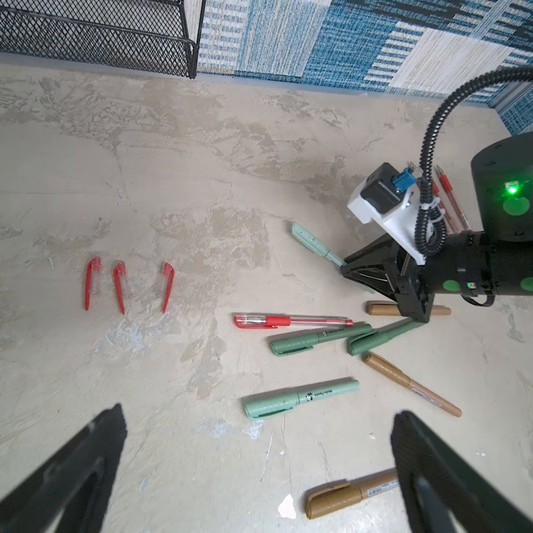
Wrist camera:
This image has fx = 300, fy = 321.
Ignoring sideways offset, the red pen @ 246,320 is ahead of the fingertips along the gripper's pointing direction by 21 cm.
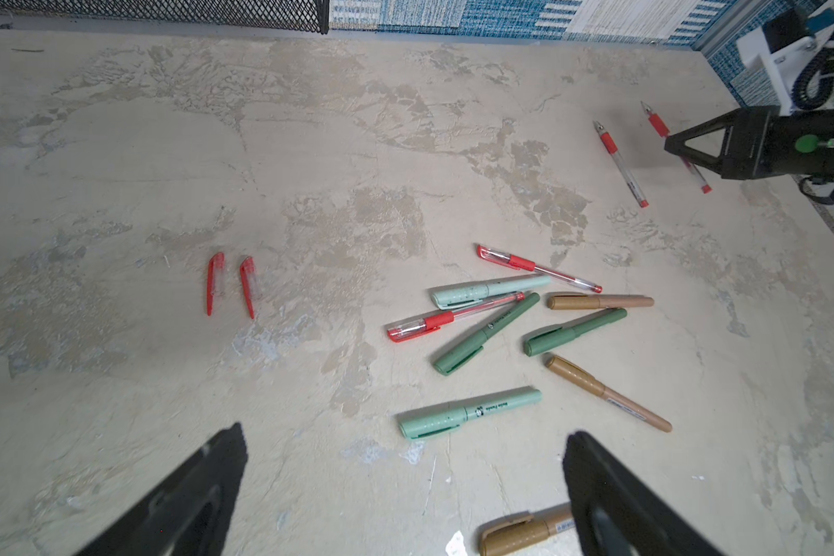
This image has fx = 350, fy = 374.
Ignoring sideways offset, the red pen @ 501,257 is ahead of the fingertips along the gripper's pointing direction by 27 cm.
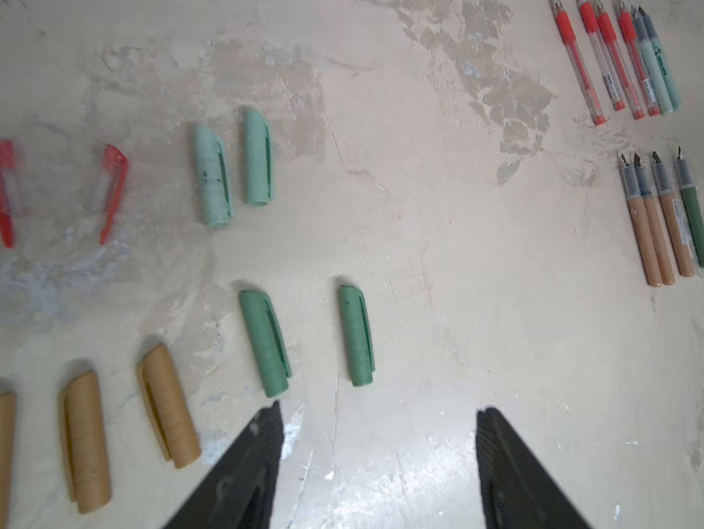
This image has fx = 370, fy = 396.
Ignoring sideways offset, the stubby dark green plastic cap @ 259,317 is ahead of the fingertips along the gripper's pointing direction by 11 cm.
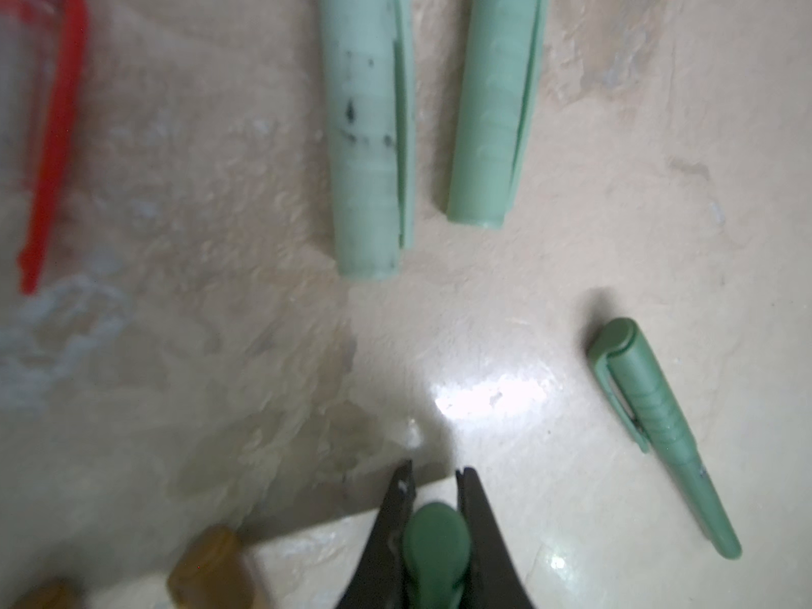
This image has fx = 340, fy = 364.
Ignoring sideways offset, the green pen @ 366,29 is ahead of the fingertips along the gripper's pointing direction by 1 cm.
